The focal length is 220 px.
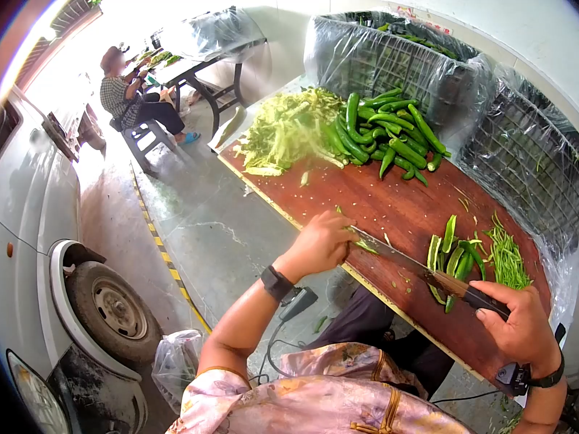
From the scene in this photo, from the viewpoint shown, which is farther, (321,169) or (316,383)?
(321,169)

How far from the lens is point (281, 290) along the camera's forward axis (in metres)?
0.337

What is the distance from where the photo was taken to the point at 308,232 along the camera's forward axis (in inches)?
14.19

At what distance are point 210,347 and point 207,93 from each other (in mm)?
1469

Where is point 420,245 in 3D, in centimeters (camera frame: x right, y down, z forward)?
(25.4, 5.3, 37.8)

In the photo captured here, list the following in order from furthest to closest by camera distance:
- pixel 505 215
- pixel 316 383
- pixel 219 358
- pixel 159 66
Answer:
pixel 159 66
pixel 505 215
pixel 219 358
pixel 316 383

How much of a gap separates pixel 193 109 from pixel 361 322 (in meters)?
2.365

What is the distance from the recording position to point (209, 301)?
3.490 ft

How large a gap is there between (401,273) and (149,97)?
225.8 centimetres

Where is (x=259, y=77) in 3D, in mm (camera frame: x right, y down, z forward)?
(-258, -1061, 1446)

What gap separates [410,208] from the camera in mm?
418

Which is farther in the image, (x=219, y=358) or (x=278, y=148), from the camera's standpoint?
(x=278, y=148)

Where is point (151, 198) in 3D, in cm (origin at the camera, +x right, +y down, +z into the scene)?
(-106.1, -15.1, 146.6)

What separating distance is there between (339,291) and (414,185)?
2.462 feet

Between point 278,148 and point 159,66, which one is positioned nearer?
point 278,148

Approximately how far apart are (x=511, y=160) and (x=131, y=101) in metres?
2.042

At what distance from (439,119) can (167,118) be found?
2080 mm

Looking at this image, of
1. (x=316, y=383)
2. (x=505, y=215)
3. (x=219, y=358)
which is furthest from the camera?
(x=505, y=215)

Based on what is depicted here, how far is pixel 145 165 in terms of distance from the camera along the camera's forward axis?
5.436 ft

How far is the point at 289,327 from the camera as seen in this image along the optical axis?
3.295 feet

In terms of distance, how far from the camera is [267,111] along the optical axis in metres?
0.525

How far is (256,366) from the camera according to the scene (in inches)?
35.05

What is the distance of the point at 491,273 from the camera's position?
1.054ft
